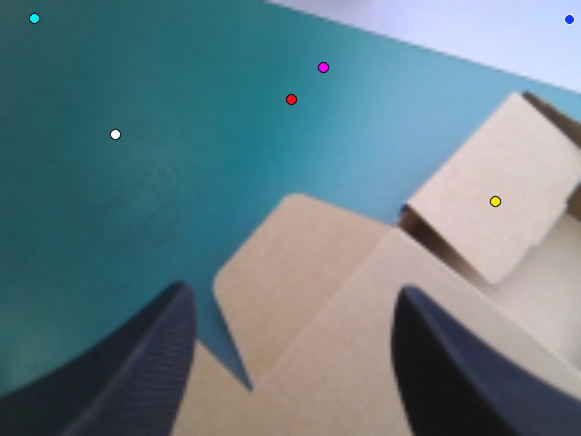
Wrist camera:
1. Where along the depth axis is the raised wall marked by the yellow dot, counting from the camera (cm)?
39.3cm
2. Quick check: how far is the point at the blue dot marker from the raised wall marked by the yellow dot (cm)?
41.8cm
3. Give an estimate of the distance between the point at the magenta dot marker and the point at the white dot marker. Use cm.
27.7cm
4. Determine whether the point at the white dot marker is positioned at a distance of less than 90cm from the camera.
yes
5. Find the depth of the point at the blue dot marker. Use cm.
64.1cm
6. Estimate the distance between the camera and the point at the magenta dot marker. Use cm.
59.4cm
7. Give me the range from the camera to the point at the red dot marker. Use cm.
56.7cm
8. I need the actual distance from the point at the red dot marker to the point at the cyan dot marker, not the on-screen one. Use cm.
38.7cm
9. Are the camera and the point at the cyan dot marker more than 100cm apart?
no
